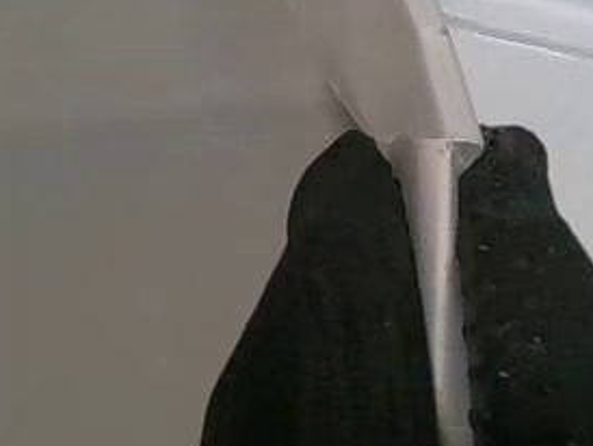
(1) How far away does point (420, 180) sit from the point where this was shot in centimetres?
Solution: 8.2cm
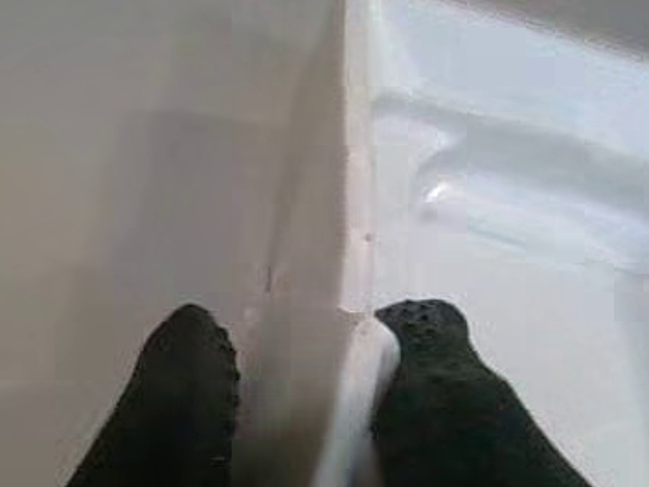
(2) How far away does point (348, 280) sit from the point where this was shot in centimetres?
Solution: 9.5cm
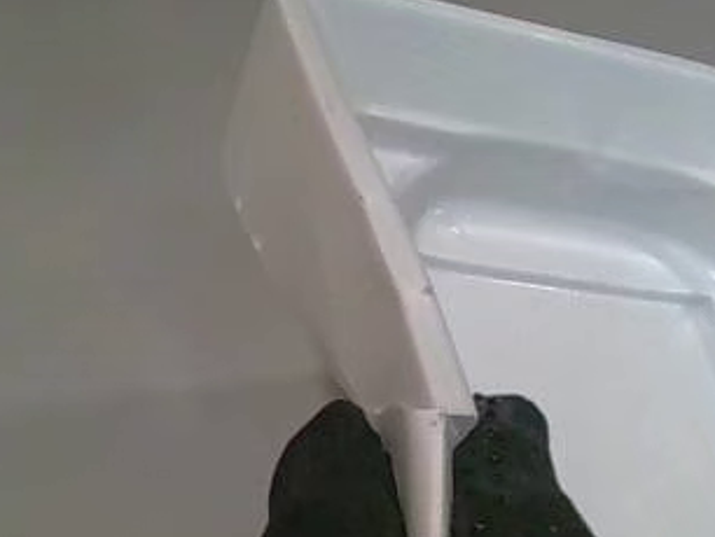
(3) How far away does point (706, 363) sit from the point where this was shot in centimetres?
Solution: 17.9cm
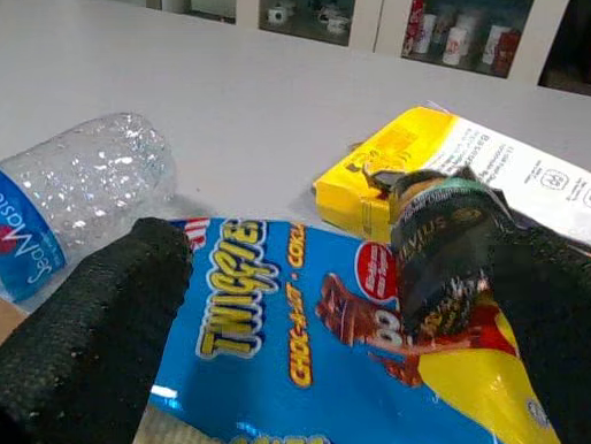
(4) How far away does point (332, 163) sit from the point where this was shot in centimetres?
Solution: 32.0cm
